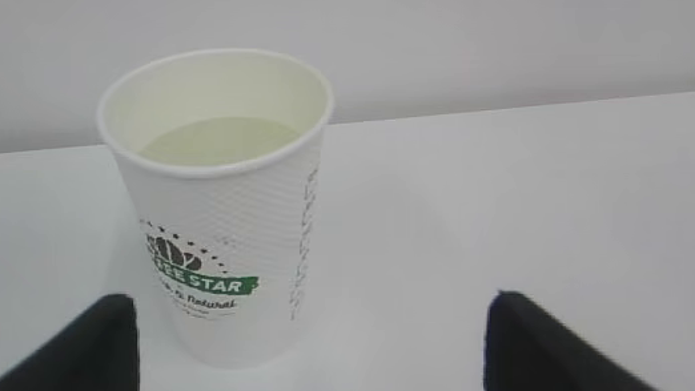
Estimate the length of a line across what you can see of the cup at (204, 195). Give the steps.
True size ≈ 12.7 cm
Edge pixels: (187, 348), (222, 49)
Size in the image = √((222 − 187)² + (348 − 49)²) = 301 px
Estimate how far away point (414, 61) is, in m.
0.436
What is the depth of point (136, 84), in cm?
25.2
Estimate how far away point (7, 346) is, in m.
0.291
